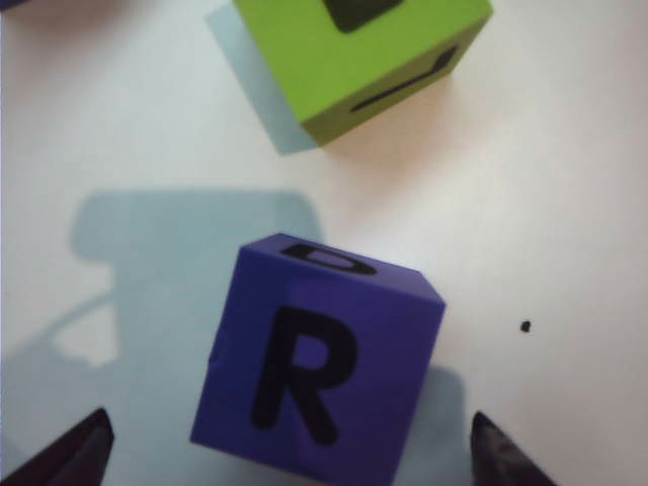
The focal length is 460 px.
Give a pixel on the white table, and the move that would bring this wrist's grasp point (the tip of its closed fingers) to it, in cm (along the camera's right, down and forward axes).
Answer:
(566, 203), offset (8.7, -5.2, 5.9)

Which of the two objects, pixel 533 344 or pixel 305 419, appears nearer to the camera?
pixel 305 419

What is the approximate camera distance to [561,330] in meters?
0.16

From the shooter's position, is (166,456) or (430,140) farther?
(166,456)

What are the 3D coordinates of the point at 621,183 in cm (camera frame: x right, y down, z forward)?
(9.5, -2.0, 15.2)

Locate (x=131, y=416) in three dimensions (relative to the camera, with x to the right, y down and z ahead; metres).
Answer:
(-0.076, 0.065, 0.175)

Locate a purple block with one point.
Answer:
[319, 358]

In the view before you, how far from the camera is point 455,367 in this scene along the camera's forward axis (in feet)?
0.53

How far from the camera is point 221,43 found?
15.9cm

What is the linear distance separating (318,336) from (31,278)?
0.12 metres

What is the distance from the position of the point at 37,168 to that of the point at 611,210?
0.659ft

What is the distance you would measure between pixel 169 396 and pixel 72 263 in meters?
0.06

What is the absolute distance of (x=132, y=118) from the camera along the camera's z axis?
164mm

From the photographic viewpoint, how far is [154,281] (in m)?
0.17

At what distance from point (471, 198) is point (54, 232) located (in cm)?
15.1

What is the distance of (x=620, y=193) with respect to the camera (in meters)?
0.15

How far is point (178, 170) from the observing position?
0.539ft

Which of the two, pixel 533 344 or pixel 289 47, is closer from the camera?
pixel 289 47

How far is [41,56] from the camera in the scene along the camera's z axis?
16.5 cm
